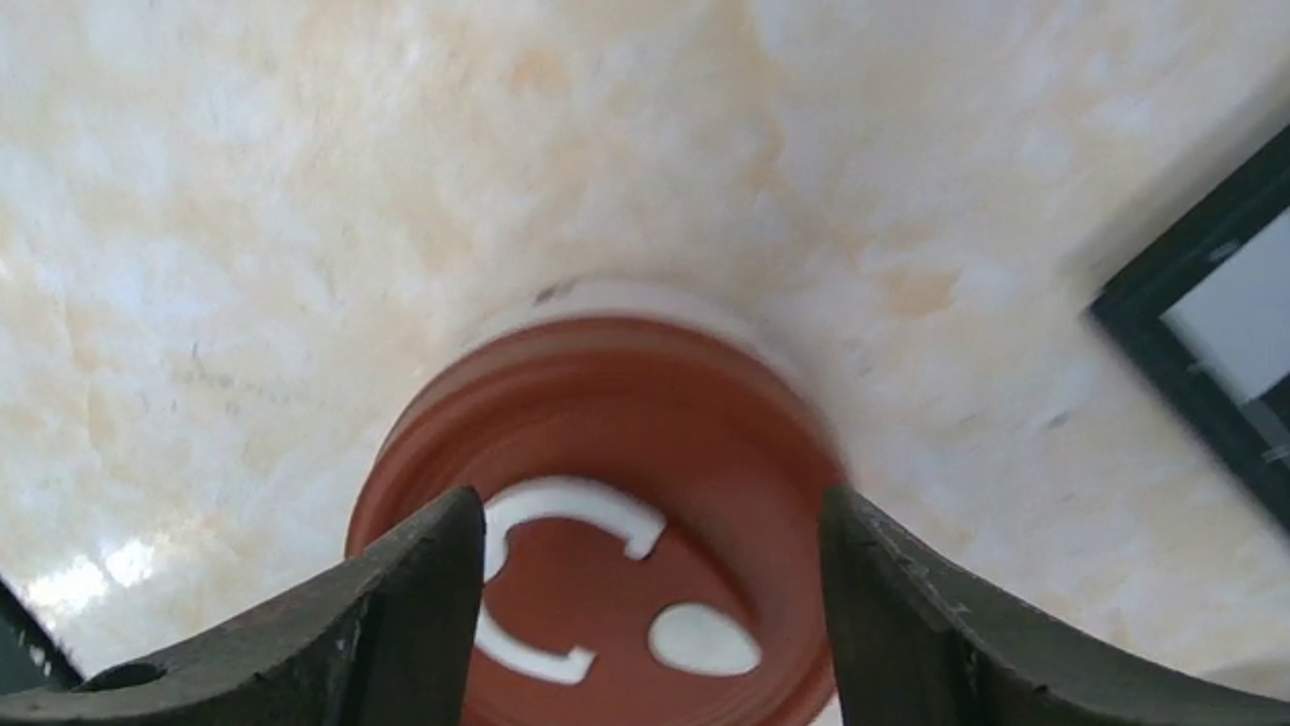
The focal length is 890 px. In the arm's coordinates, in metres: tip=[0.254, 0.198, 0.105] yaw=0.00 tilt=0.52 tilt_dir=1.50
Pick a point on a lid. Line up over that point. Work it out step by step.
Lid: pixel (640, 452)
Where the gripper would land: (647, 429)
Error right in the image ~ -0.001 m
Error up in the image ~ -0.005 m
Image right, in the arm's axes = (cos(yaw), sin(yaw)) = (cos(0.00), sin(0.00)) = (1.000, 0.000)
Image up, in the arm's axes = (-sin(yaw), cos(yaw)) = (0.000, 1.000)
Move = error right * image right + error up * image up = -0.001 * (1.000, 0.000) + (-0.005) * (0.000, 1.000) = (-0.001, -0.005) m
New position = tip + move = (0.254, 0.198) + (-0.001, -0.005) = (0.253, 0.193) m
Length of the move = sqrt((-0.001)**2 + (-0.005)**2) = 0.005 m
Already lined up (within 0.02 m)? 0.005 < 0.02, so yes
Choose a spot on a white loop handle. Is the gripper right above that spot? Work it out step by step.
White loop handle: pixel (575, 499)
Where the gripper would land: (647, 429)
Error right in the image ~ -0.015 m
Error up in the image ~ -0.014 m
Image right, in the arm's axes = (cos(yaw), sin(yaw)) = (cos(0.00), sin(0.00)) = (1.000, 0.000)
Image up, in the arm's axes = (-sin(yaw), cos(yaw)) = (0.000, 1.000)
Move = error right * image right + error up * image up = -0.015 * (1.000, 0.000) + (-0.014) * (0.000, 1.000) = (-0.015, -0.014) m
New position = tip + move = (0.254, 0.198) + (-0.015, -0.014) = (0.239, 0.184) m
Length of the move = sqrt((-0.015)**2 + (-0.014)**2) = 0.021 m
Lined up (within 0.02 m)? 0.021 >= 0.02, so no
